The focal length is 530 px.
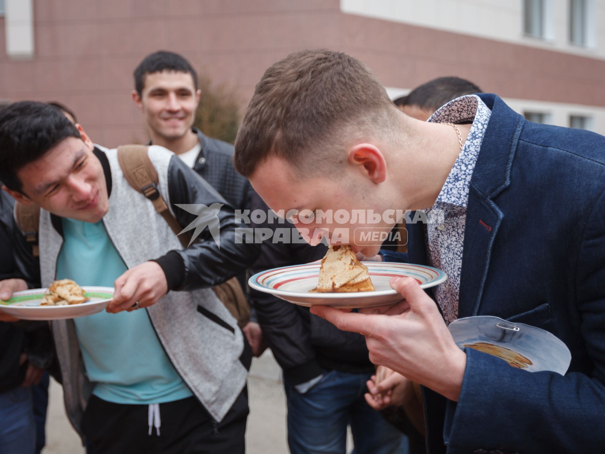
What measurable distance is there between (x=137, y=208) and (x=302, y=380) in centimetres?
134

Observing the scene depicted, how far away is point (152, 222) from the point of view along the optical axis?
2.42 m

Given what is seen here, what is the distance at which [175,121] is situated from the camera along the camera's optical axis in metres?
4.14

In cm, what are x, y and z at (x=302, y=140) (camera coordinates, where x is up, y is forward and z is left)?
(25, 150, 0)

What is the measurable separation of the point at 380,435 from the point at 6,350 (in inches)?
83.4

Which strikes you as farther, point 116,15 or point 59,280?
point 116,15

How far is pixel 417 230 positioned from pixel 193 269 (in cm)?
97

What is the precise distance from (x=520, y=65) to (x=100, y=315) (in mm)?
13073

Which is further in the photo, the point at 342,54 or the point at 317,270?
the point at 317,270

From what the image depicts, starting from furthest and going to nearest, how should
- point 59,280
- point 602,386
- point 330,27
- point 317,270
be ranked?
point 330,27, point 59,280, point 317,270, point 602,386

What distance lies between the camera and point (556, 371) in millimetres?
1350

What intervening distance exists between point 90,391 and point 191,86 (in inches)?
103

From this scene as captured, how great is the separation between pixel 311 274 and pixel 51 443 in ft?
14.2

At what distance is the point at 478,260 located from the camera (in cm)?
148

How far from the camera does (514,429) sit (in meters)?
1.27

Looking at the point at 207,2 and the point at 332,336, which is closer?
the point at 332,336

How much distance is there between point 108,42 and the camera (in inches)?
467

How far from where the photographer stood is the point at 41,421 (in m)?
3.75

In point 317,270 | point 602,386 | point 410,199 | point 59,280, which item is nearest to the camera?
point 602,386

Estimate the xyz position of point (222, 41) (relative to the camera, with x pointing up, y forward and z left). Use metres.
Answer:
(4.04, 11.47, 1.74)

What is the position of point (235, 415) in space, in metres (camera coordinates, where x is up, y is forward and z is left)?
(-0.89, 2.50, 0.32)

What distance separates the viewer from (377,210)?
1.55 metres

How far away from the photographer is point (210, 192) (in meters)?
2.52
